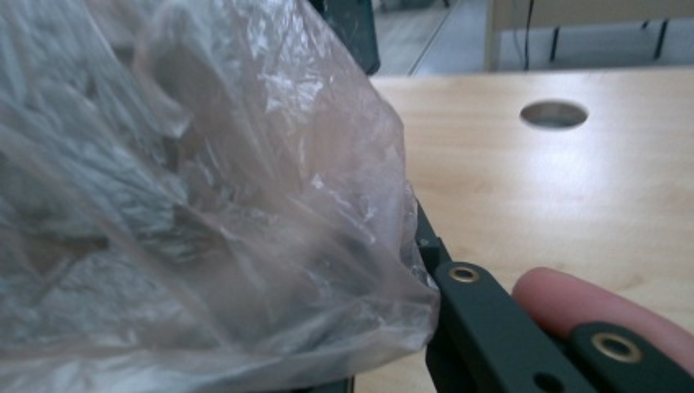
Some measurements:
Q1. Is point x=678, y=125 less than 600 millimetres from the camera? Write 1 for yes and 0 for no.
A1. 1

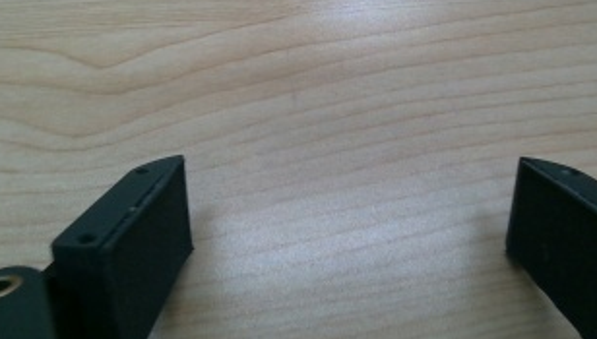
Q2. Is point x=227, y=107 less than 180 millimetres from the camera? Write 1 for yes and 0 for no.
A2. 1

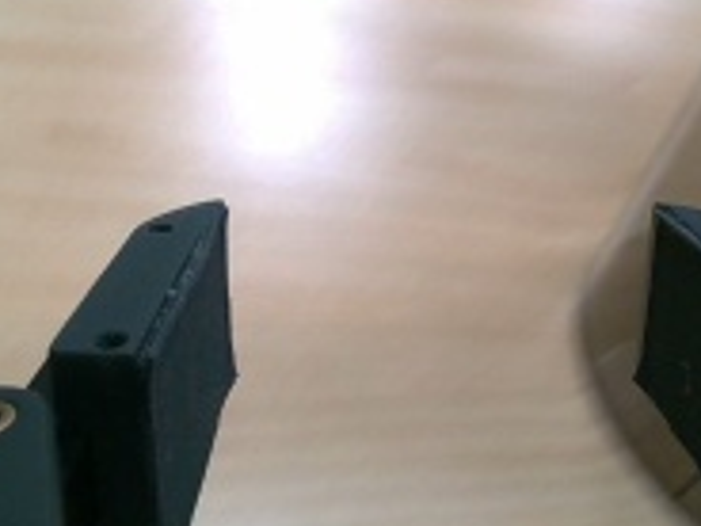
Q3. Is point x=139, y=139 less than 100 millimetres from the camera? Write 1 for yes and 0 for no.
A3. 0

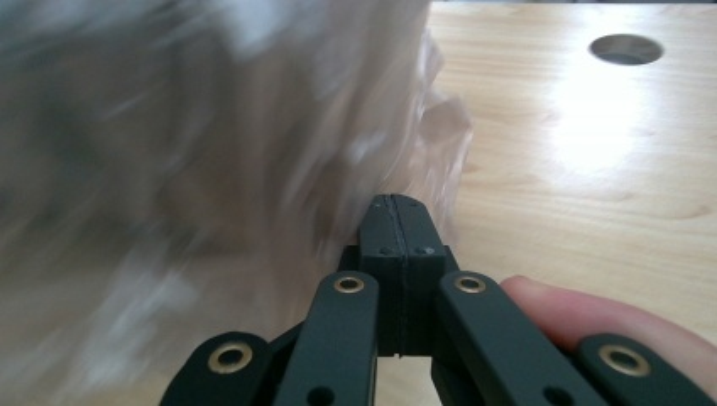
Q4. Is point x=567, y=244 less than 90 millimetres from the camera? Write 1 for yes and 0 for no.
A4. 0

